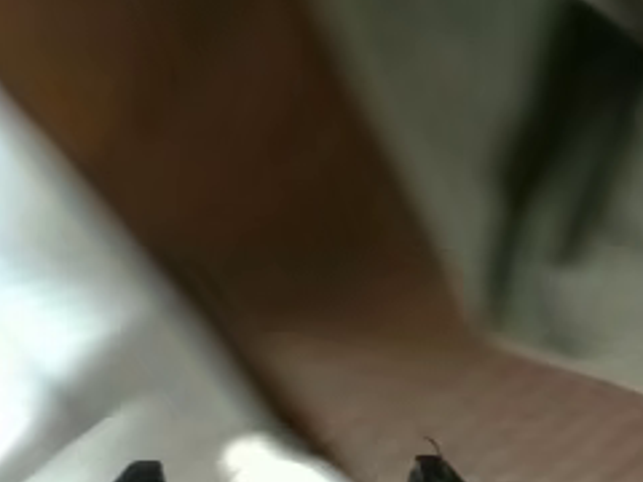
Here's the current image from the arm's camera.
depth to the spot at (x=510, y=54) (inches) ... 5.1
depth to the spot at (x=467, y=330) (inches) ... 5.7
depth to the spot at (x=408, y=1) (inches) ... 5.2
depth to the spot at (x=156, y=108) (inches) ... 5.8
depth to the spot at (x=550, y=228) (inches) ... 4.9
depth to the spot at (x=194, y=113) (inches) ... 5.8
